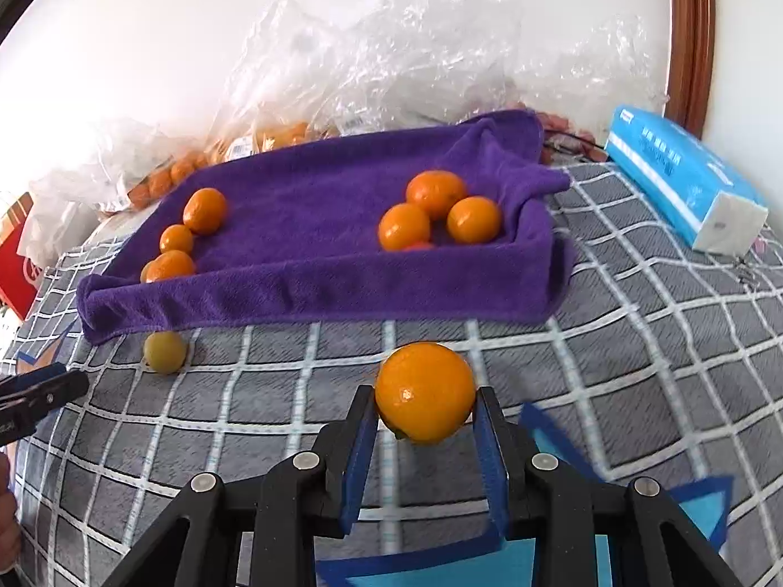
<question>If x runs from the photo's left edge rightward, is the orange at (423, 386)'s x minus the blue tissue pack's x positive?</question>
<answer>no</answer>
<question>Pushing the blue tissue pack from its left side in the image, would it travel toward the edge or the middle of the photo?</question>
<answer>the edge</answer>
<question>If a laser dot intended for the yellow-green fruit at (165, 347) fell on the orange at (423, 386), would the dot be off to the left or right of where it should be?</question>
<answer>right</answer>
